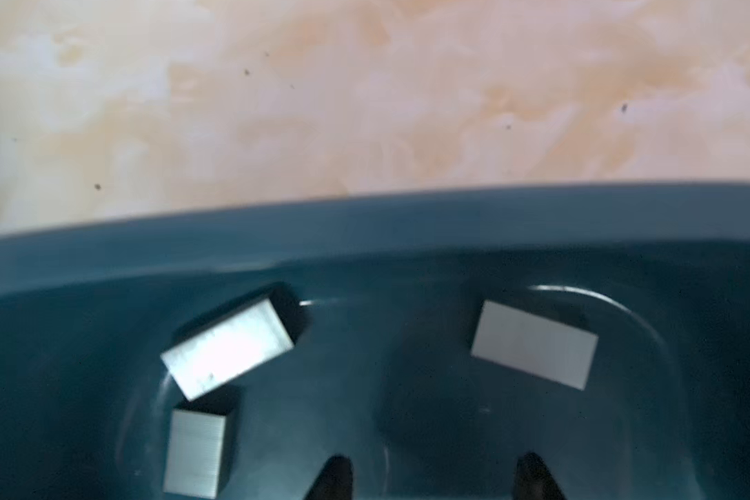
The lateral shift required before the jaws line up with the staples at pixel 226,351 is 1.7 inches to the left.
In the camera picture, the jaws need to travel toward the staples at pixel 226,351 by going up.
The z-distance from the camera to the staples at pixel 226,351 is 4.1 inches.
